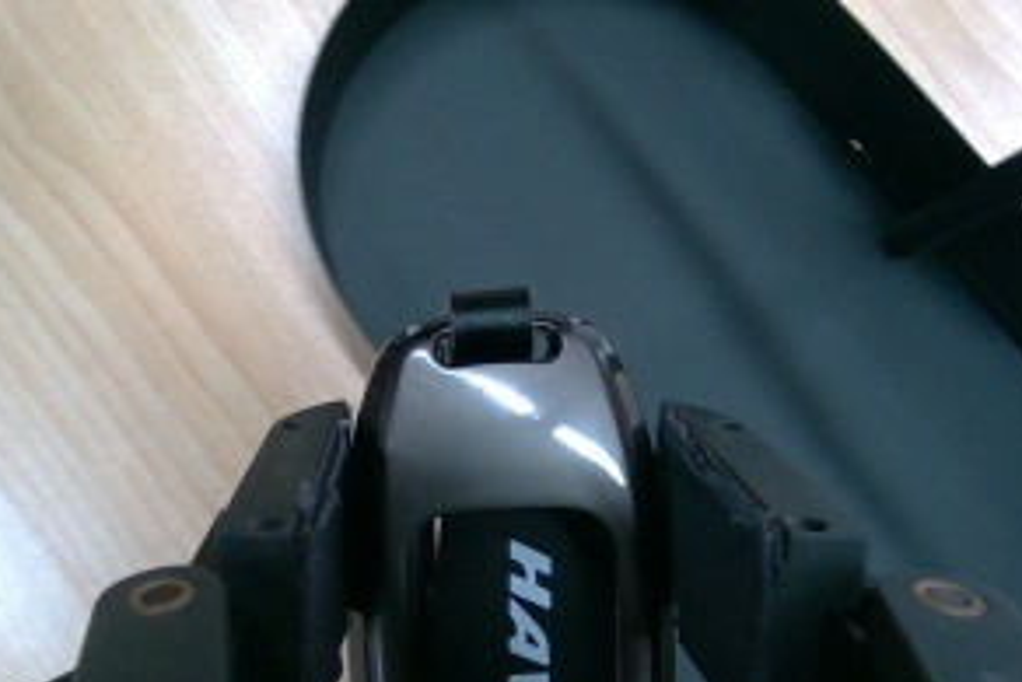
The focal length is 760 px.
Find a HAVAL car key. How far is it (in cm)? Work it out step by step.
Position in the image: (509, 638)
Edges: (355, 564), (659, 564)
Size in pixels = 659 - 355 = 304 px
Actual size ≈ 3.5 cm
Distance = focal length · actual size / size in pixels = 760 · 3.5 / 304 = 8.8 cm
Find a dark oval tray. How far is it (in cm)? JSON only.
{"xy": [568, 148], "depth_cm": 22.7}
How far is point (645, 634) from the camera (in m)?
0.085
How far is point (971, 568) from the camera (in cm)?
21.4
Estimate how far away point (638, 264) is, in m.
0.224
